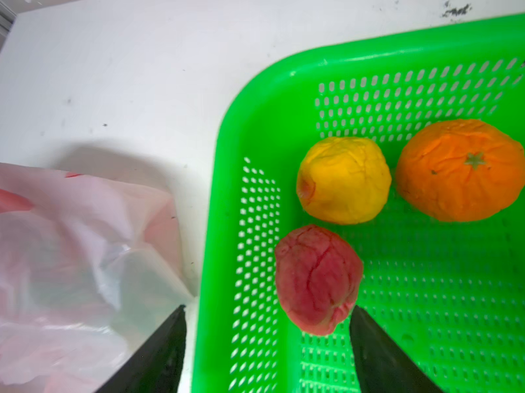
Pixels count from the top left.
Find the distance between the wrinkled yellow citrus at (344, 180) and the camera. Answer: approx. 150 mm
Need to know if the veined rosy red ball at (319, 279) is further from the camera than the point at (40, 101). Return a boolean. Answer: false
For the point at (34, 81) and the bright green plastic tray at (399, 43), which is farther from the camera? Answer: the point at (34, 81)
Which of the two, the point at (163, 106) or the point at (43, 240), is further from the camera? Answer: the point at (163, 106)
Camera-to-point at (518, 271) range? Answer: approx. 166 mm
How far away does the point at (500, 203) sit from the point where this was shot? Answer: approx. 133 mm
